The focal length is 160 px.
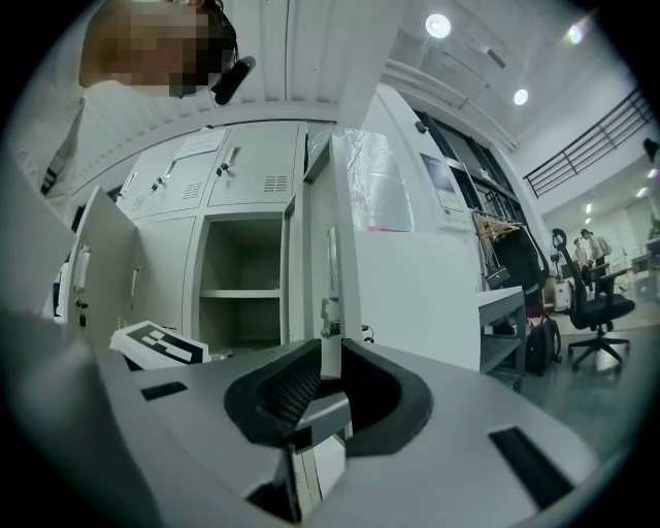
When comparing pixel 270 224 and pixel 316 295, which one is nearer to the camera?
pixel 316 295

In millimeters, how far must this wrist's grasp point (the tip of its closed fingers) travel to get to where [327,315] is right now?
61

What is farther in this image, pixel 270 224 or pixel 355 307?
pixel 270 224

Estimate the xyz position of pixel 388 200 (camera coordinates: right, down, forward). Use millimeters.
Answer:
(226, -247, 574)

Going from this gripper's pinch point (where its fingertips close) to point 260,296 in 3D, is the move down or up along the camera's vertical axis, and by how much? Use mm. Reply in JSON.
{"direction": "down", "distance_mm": 38}

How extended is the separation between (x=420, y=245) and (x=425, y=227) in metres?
0.798

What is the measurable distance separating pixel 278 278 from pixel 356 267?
0.620 meters

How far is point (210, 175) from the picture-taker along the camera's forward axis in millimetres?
406

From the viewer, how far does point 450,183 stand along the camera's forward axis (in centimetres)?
121.1

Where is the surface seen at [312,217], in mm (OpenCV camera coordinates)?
(-32, -81, 268)

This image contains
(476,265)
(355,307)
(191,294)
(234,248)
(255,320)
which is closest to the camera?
(355,307)

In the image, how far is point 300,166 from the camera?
45.9 cm

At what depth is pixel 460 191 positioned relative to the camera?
3.990ft

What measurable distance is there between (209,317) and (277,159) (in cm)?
55.3

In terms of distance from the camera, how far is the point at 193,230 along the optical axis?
357 mm

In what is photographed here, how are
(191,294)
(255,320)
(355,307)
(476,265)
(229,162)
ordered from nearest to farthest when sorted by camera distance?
1. (355,307)
2. (191,294)
3. (229,162)
4. (255,320)
5. (476,265)

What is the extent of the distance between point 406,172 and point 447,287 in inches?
46.54

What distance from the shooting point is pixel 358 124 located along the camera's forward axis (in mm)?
1154

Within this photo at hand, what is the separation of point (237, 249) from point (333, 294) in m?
0.630

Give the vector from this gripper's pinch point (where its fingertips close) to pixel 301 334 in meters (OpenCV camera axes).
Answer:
(-0.038, 0.058, 0.119)

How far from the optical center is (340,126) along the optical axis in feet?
3.913

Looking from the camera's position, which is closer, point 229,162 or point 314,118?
point 229,162

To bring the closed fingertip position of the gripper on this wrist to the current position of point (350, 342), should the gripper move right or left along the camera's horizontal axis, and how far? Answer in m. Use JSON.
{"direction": "right", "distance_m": 0.020}

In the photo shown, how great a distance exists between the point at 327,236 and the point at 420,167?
5.034ft

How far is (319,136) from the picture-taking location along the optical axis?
0.615 m

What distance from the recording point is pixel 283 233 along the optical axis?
1.290 feet

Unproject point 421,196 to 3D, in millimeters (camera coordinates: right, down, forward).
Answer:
(723, -533, 1096)
